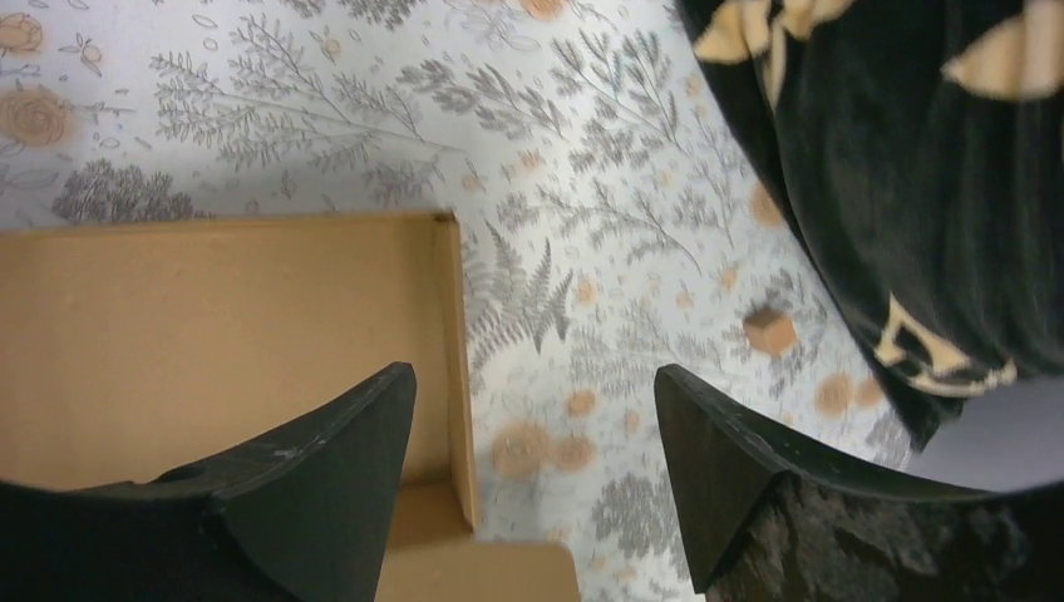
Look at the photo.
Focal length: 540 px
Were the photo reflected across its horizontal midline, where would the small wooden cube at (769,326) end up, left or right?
Right
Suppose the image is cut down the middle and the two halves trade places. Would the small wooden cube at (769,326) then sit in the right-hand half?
No
